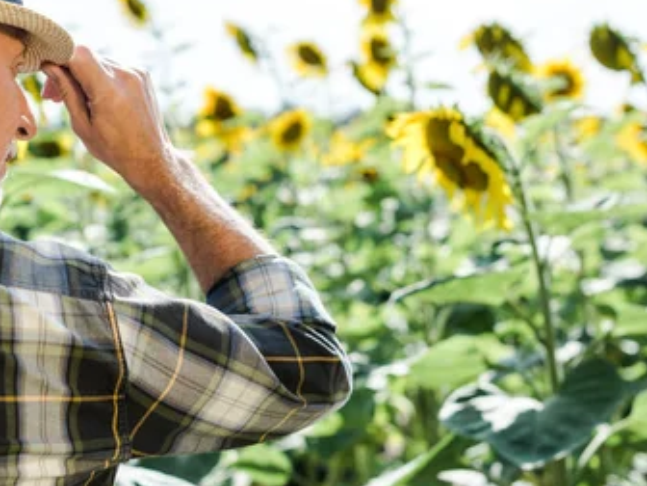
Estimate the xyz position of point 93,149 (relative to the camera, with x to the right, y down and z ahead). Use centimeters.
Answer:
(-28, -11, 144)

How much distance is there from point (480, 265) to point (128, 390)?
1.35 metres

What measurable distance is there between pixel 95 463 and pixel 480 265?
53.1 inches

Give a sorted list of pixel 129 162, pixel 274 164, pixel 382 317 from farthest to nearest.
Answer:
pixel 274 164
pixel 382 317
pixel 129 162

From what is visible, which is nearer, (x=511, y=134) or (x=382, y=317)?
(x=511, y=134)

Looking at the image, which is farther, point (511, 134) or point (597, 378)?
point (511, 134)

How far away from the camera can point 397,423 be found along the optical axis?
3999 millimetres

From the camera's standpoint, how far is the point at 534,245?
6.93 feet

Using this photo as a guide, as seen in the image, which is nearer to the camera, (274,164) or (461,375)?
(461,375)

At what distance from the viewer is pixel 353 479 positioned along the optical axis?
13.5 feet

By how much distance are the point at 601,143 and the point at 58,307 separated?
2169 millimetres

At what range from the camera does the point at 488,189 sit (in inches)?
91.0

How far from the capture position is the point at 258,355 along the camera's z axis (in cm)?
118

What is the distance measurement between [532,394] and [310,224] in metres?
1.72

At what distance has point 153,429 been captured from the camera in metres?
1.16

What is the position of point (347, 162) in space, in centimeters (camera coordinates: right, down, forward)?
(10, -34, 518)

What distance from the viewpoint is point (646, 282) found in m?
2.49

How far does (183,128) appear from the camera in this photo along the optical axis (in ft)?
13.9

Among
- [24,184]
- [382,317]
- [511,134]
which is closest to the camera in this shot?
[24,184]

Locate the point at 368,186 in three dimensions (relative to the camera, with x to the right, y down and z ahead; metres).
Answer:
(0.17, -0.22, 4.70)

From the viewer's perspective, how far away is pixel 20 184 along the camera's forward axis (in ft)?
6.45

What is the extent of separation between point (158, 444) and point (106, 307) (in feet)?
0.53

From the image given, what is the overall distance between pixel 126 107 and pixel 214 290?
10.0 inches
